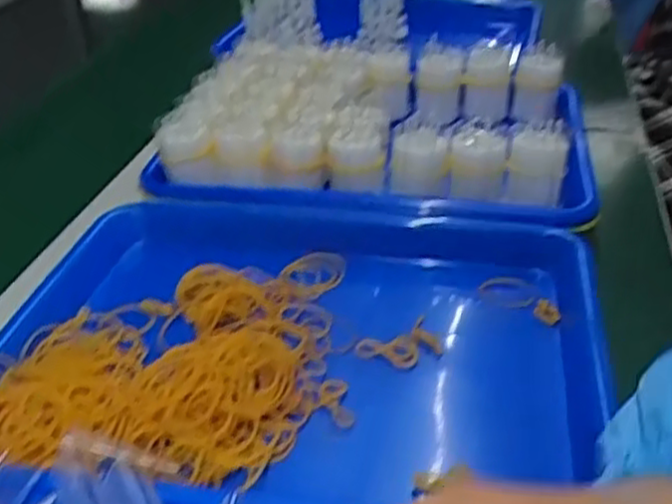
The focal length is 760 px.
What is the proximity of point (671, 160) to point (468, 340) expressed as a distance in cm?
65.6

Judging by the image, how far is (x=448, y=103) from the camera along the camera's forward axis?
663 millimetres

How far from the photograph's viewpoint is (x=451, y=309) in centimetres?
55.8

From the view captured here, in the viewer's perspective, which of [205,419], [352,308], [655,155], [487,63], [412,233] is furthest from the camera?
[655,155]

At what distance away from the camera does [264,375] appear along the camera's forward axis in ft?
1.33

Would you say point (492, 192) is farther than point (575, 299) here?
Yes

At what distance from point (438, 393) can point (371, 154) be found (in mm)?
189

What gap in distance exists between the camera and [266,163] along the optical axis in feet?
1.77

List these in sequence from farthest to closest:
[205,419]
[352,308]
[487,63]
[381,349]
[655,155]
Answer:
[655,155], [487,63], [352,308], [381,349], [205,419]

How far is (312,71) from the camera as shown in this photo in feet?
2.00

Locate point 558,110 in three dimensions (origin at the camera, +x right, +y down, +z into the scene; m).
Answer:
(0.211, -0.135, 0.714)

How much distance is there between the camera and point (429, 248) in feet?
1.65

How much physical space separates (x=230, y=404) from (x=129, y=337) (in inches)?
3.90

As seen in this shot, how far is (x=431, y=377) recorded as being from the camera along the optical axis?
16.33 inches

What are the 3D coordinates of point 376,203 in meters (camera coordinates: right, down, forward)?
(0.027, -0.032, 0.509)

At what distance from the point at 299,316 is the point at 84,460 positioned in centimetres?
15.8

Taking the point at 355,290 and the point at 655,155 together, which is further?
the point at 655,155

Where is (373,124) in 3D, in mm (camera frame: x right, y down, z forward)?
(27, -92, 546)

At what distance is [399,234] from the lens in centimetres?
51.0

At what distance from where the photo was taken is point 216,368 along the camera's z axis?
0.39 m

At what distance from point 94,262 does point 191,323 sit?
10.3 centimetres

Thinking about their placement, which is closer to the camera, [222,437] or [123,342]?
[222,437]

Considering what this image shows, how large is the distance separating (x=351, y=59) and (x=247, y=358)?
1.128ft
